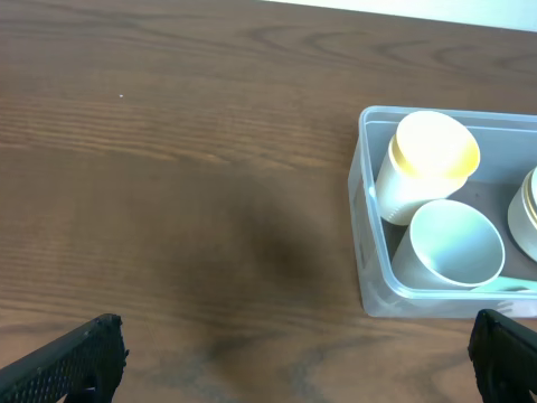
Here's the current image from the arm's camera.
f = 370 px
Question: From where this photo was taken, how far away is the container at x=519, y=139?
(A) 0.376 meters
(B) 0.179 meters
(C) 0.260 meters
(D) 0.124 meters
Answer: (A) 0.376 meters

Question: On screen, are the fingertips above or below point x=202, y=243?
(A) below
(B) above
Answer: (A) below

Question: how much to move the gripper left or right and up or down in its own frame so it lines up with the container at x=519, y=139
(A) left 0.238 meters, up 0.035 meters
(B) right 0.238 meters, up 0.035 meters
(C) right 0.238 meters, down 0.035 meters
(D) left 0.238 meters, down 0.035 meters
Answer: (C) right 0.238 meters, down 0.035 meters

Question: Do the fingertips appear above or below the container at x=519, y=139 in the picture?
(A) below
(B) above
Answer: (A) below

